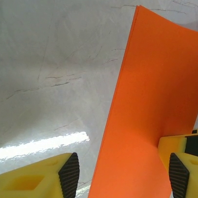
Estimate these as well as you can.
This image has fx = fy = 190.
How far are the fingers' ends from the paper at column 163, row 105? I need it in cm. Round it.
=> 9 centimeters.
